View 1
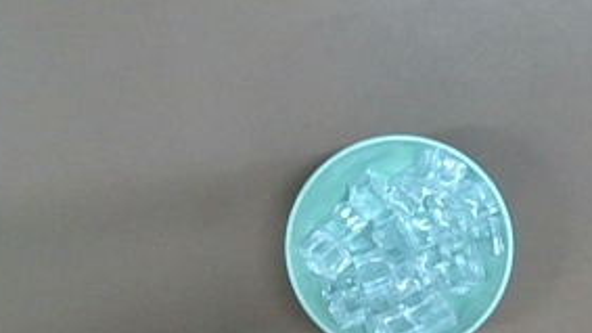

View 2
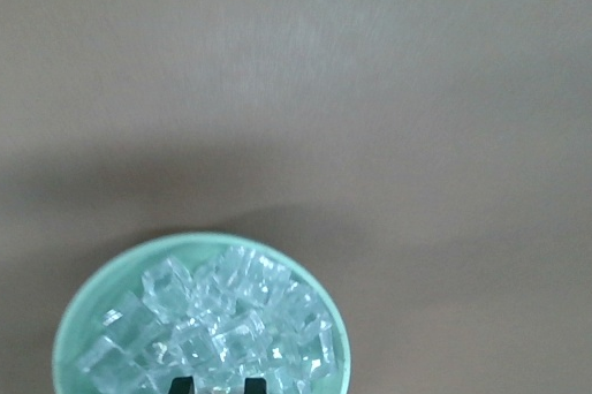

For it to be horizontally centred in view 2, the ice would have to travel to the right.
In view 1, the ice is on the right.
